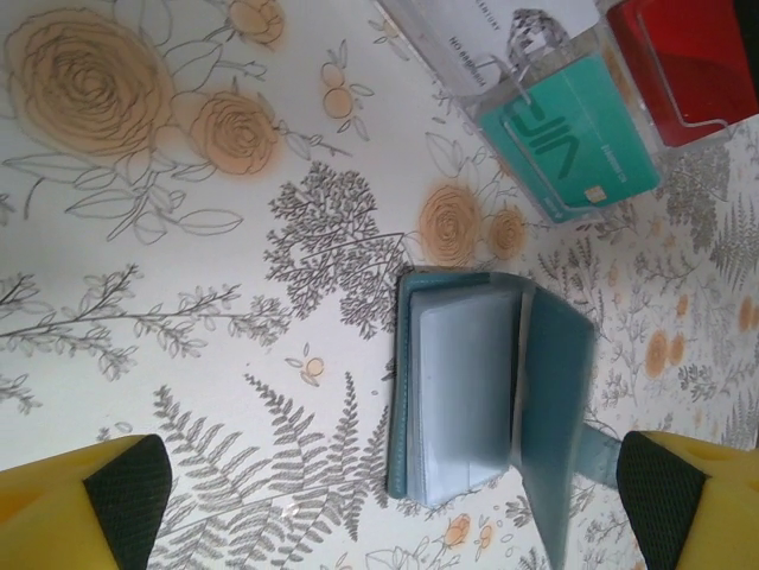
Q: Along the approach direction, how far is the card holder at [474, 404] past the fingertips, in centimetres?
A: 10.4 centimetres
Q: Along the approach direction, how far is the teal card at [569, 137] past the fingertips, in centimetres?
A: 15.9 centimetres
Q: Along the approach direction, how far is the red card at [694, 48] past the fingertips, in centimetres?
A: 15.5 centimetres
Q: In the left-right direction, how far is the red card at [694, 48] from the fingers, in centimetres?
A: 13.2 centimetres to the right
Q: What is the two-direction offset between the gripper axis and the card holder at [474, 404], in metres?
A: 0.041 metres to the right; 0.075 metres down
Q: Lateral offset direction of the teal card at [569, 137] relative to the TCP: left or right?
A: Right
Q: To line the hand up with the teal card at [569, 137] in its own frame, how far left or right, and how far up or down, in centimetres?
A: 8.6 centimetres to the right; 4.0 centimetres up
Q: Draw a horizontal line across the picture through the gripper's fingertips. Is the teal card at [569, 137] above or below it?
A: Above
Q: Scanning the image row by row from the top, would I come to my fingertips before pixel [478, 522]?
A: Yes
